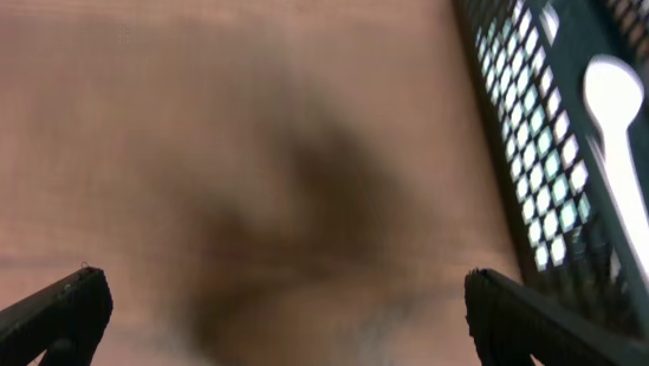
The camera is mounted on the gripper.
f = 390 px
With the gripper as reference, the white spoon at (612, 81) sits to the right.
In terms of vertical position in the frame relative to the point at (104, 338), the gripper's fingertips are further up.
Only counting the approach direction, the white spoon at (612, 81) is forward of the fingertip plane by 18 centimeters.
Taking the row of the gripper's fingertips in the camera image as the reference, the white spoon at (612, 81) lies above it.
